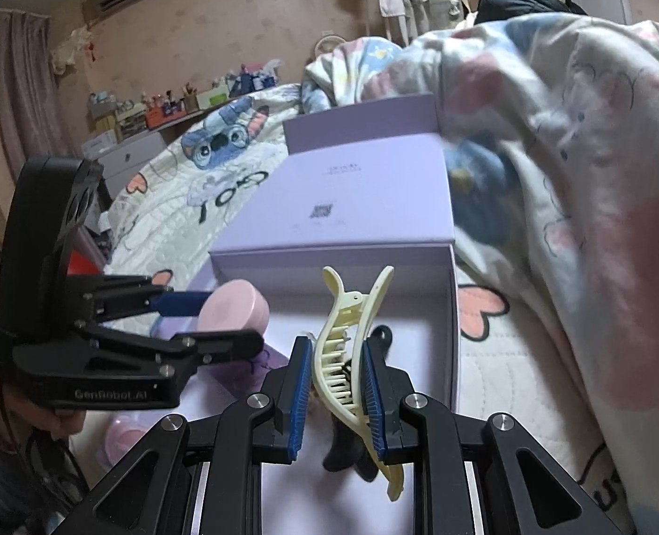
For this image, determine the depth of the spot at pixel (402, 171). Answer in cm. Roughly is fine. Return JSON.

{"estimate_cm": 27}

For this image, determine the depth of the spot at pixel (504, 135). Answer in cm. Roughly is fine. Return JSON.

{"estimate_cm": 22}

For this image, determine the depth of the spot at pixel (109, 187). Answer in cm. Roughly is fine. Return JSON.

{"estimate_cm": 117}

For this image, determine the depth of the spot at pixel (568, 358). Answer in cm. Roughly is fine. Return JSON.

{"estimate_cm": 15}

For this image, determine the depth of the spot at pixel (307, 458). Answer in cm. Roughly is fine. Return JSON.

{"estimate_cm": 16}

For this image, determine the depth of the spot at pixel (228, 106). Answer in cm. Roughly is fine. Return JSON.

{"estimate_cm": 64}

